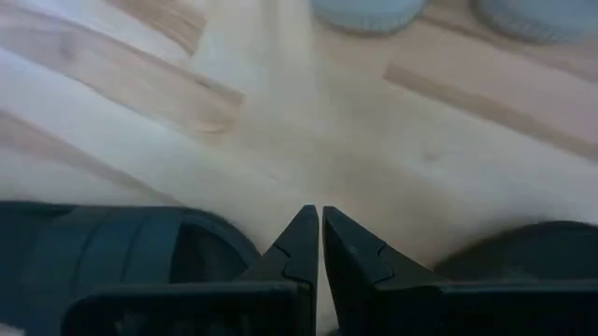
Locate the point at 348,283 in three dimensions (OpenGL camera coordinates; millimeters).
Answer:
(12, -27, -72)

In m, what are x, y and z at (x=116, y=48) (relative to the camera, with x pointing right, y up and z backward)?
(-0.138, 0.091, -0.228)

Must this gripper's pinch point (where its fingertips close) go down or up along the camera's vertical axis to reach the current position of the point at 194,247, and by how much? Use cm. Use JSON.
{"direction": "down", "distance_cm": 3.0}

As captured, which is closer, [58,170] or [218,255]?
[218,255]

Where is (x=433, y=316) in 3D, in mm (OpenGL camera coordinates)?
(16, -18, -37)

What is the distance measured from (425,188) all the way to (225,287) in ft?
0.573

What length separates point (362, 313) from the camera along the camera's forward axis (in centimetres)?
6.4

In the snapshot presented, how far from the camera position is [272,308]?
0.035m

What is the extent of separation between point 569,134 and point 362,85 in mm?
123

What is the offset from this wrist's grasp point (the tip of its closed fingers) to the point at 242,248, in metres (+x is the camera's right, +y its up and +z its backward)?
(-0.045, -0.030, -0.077)

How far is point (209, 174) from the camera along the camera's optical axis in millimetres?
211

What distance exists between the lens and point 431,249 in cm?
18.5

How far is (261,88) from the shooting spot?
0.208 metres

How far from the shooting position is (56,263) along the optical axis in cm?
16.1

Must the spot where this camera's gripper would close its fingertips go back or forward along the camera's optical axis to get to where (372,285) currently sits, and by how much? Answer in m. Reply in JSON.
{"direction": "back", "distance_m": 0.051}

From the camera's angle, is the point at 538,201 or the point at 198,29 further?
the point at 198,29

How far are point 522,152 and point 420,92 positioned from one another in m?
0.069

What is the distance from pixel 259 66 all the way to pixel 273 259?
0.169 m

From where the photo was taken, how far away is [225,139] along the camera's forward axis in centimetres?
21.0

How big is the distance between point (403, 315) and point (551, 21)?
0.217m

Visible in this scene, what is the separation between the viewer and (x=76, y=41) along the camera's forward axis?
0.768ft

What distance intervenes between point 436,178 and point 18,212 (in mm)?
277

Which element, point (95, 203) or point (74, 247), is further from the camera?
point (95, 203)

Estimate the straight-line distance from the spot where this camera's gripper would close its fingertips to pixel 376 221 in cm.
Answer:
9.2

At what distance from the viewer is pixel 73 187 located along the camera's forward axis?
229mm
